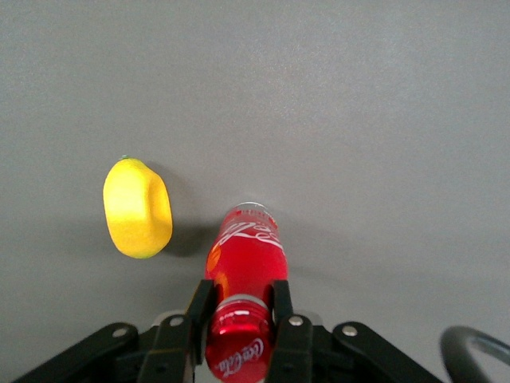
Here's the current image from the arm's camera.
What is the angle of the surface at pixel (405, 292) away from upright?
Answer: ~90 deg
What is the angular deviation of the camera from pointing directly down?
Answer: ~8 deg
